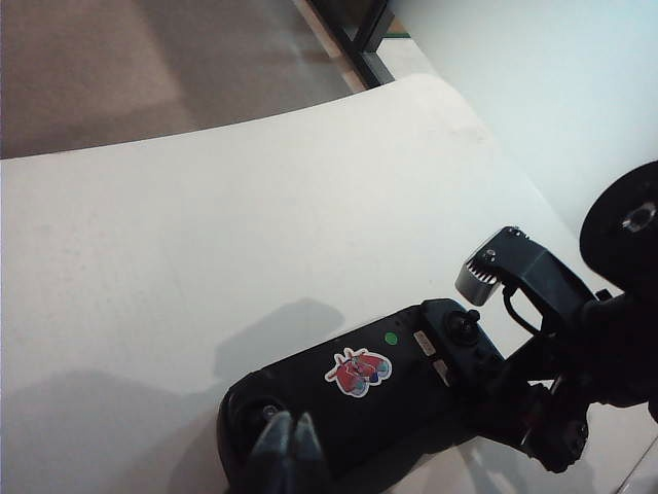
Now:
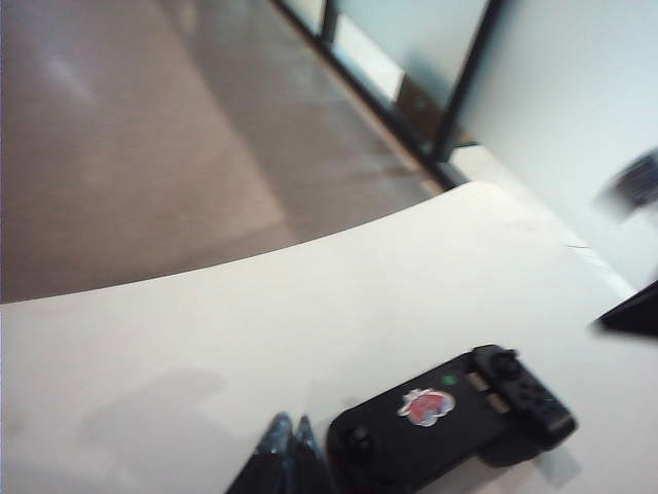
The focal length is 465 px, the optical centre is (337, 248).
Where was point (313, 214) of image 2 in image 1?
[216, 96]
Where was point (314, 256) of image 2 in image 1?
[217, 159]
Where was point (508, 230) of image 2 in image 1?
[457, 144]
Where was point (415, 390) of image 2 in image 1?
[349, 348]
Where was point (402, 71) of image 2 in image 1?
out of view
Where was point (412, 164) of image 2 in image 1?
[333, 50]
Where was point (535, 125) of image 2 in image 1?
[473, 22]
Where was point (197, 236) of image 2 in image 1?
[67, 107]
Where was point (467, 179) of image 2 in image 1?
[392, 77]
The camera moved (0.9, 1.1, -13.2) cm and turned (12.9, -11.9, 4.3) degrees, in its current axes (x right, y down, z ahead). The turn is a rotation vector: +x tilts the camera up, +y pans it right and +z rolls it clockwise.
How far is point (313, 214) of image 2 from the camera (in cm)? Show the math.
Match in image 1: (216, 96)
Lens distortion: small
Without the rotation = (216, 96) rotated by (-12.9, 11.9, -4.3) degrees = (312, 214)
Disparity in x = 312 - 313 = -1 px, too small to triangulate
Depth by eye ~ 169.9 cm
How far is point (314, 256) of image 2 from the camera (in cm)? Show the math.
Match in image 1: (217, 159)
Lens distortion: small
Without the rotation = (217, 159) rotated by (-12.9, 11.9, -4.3) degrees = (315, 271)
Disparity in y = 271 - 256 = 15 px
Pixels from centre = 271 - 248 = 23 px
Depth = (focal length * move down - pixels from centre * move ahead) / disparity = (465 * 1.1 - 23 * (-13.2)) / 15 = (511.5 - (-303.6)) / 15 = 815.1 / 15 = 54.3 cm
